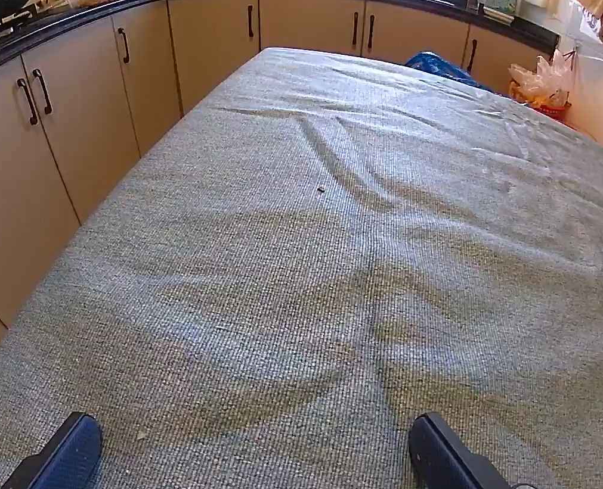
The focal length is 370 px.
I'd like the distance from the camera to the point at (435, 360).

Roughly 127 mm.

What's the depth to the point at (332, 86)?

Roughly 327 mm.

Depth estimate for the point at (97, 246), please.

Roughly 152 mm.

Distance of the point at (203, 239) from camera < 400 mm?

Yes.

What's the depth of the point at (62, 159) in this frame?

Roughly 814 mm.

